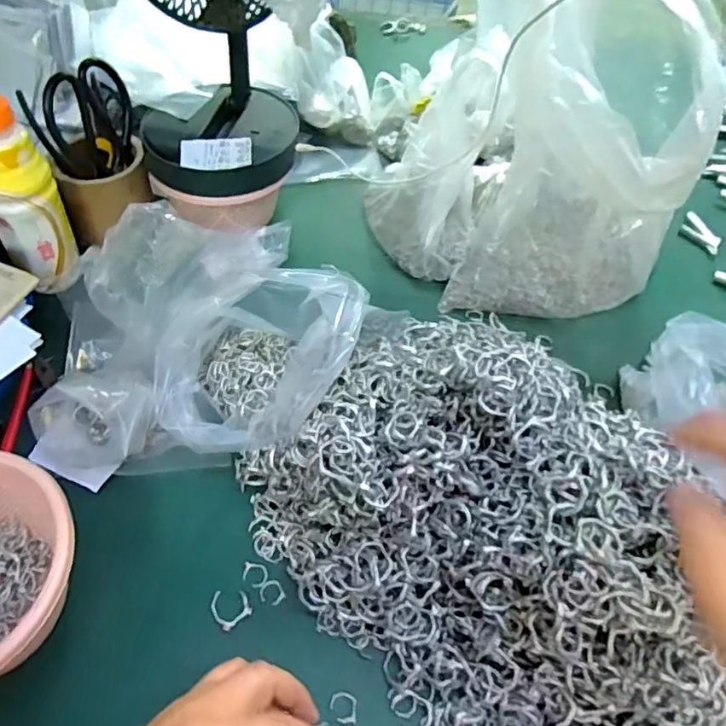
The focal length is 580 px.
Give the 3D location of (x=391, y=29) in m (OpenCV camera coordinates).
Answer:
(0.038, -0.544, 0.966)

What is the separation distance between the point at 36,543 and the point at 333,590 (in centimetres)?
22.9

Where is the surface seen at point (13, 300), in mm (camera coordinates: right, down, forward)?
(-279, -50, 422)

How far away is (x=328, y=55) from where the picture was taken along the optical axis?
2.324ft

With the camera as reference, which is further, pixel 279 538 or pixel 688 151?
pixel 688 151

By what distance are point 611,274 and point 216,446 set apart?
0.438m

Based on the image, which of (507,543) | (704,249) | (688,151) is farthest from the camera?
(704,249)

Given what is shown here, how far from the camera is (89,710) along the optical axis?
0.395 meters

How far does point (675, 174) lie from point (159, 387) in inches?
17.24

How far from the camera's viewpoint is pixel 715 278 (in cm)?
67.1

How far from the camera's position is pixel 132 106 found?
1.896 ft

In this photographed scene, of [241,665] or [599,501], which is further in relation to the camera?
[599,501]

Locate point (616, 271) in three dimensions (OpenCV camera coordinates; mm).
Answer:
(244, -92, 636)

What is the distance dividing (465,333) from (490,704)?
254mm

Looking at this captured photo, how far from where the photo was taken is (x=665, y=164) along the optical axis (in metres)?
0.510

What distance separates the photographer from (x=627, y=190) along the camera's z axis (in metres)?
0.518

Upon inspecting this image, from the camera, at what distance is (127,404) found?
0.406 metres

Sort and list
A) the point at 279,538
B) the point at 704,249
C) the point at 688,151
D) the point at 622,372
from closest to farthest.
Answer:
the point at 279,538 < the point at 688,151 < the point at 622,372 < the point at 704,249

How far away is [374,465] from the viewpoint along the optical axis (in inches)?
15.42

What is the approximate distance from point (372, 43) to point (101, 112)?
21.26 inches

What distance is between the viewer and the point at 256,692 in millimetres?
319

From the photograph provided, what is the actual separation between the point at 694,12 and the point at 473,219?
9.52 inches

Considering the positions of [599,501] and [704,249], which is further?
[704,249]
